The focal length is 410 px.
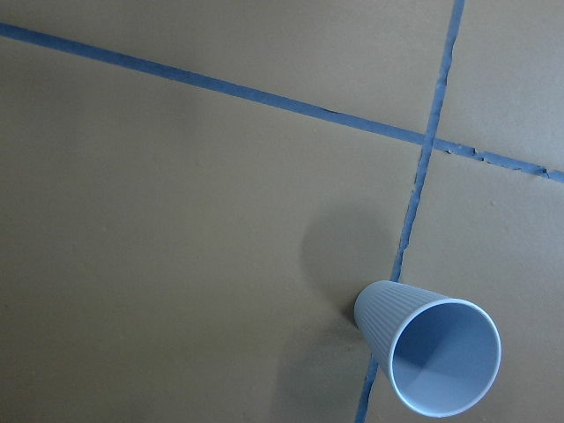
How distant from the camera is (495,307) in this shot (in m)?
0.402

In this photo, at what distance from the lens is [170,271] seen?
34.5cm

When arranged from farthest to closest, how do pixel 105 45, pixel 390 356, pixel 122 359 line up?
1. pixel 122 359
2. pixel 105 45
3. pixel 390 356

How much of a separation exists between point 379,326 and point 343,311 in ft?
0.244

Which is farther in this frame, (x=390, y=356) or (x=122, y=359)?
(x=122, y=359)

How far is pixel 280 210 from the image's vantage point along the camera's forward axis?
357 millimetres

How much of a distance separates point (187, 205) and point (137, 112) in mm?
84

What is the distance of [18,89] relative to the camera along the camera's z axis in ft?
1.028

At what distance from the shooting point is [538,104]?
391 mm

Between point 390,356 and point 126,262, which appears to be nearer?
point 390,356

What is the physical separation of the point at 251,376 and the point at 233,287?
0.083 meters

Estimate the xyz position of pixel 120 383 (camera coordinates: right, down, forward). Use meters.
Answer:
(-0.137, 0.143, 0.345)

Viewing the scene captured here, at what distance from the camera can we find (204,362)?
0.356 m

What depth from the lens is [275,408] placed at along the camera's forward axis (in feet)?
1.217

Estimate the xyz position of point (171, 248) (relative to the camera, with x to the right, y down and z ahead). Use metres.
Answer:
(-0.093, 0.029, 0.343)

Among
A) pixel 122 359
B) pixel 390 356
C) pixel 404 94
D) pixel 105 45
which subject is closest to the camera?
pixel 390 356

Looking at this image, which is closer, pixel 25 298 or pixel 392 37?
pixel 25 298

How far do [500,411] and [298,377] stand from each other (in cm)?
21.7

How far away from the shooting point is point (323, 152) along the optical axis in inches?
14.12

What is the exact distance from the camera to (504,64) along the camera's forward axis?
381 mm

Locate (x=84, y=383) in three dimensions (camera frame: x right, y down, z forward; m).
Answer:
(-0.165, 0.141, 0.340)

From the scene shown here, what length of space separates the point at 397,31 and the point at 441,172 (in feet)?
0.433

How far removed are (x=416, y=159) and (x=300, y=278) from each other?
15.0cm
